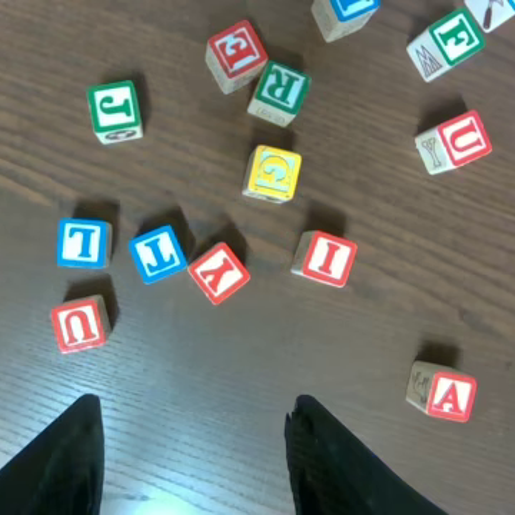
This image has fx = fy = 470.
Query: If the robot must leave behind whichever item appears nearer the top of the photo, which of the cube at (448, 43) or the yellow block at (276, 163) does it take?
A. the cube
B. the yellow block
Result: B
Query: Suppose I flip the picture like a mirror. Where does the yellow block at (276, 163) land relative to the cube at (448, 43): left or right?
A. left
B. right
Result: B
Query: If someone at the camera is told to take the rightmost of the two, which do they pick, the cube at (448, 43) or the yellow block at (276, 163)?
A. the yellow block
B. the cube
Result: B
